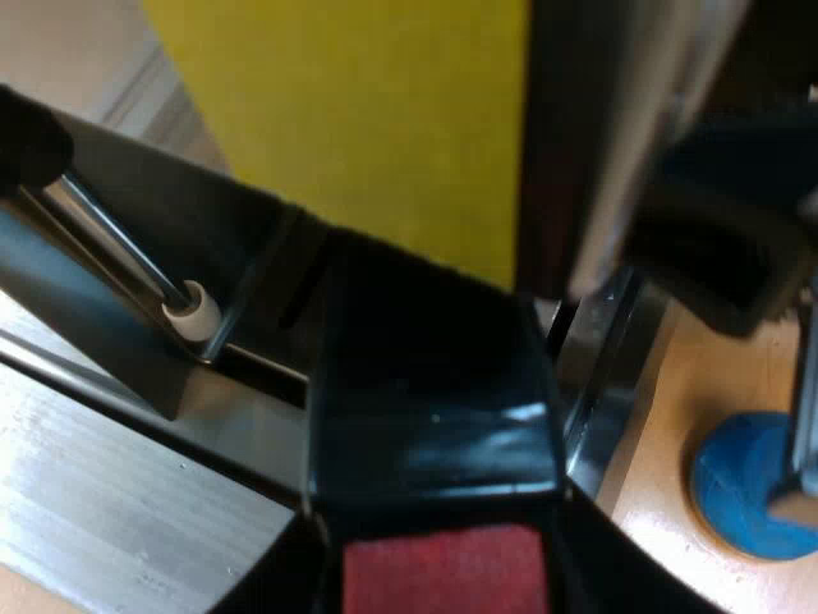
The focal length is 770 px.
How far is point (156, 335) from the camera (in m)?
0.23
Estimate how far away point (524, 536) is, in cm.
8.2
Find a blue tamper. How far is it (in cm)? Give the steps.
Position in the image: (748, 486)
Opposite edges: (732, 416), (767, 558)
Span in the image = sqrt((767 - 732)^2 + (558 - 416)^2) = 146 px
Physical span: about 4.8 cm
Depth = focal length * physical span / span in the image = 770 * 4.8 / 146 = 25.3 cm
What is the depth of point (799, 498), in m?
0.13
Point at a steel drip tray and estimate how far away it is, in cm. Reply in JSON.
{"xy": [115, 486], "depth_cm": 24.1}
